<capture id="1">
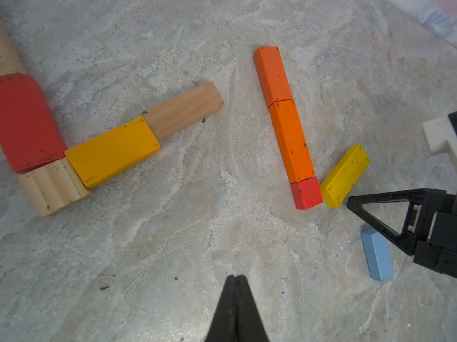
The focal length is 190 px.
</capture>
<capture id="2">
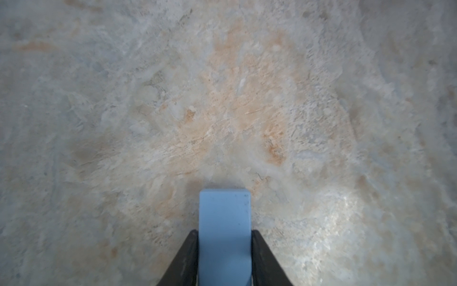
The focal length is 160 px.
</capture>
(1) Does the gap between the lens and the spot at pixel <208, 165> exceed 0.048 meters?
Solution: yes
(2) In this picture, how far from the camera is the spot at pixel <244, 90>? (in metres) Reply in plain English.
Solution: Looking through the camera, the spot at pixel <244, 90> is about 0.112 meters away.
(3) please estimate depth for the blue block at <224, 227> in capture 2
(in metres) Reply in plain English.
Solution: In camera coordinates, the blue block at <224, 227> in capture 2 has a depth of 0.086 meters.
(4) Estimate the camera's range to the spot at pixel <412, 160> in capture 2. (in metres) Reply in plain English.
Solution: The camera is separated from the spot at pixel <412, 160> in capture 2 by 0.107 meters.
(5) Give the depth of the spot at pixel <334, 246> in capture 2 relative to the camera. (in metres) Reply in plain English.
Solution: The distance between the lens and the spot at pixel <334, 246> in capture 2 is 0.100 meters.
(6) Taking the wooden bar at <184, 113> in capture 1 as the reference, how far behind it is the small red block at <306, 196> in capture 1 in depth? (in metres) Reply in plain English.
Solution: The distance from the camera to the small red block at <306, 196> in capture 1 exceeds that to the wooden bar at <184, 113> in capture 1 by 0.035 meters.
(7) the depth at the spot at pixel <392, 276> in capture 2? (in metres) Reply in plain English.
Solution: The depth of the spot at pixel <392, 276> in capture 2 is 0.099 meters.
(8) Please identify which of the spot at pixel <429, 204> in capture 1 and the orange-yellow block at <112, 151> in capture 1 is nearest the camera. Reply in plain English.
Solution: Between the spot at pixel <429, 204> in capture 1 and the orange-yellow block at <112, 151> in capture 1, the one closer to the camera is the orange-yellow block at <112, 151> in capture 1.
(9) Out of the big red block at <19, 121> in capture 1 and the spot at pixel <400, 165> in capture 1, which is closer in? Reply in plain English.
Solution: Between the big red block at <19, 121> in capture 1 and the spot at pixel <400, 165> in capture 1, the one that comes first in depth is the big red block at <19, 121> in capture 1.
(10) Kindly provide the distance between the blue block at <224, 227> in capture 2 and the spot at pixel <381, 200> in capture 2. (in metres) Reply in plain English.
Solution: The Euclidean distance from the blue block at <224, 227> in capture 2 to the spot at pixel <381, 200> in capture 2 measures 0.104 meters.
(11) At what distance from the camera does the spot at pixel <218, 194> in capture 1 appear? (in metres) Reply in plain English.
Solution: The camera sees the spot at pixel <218, 194> in capture 1 at a depth of 0.195 meters.
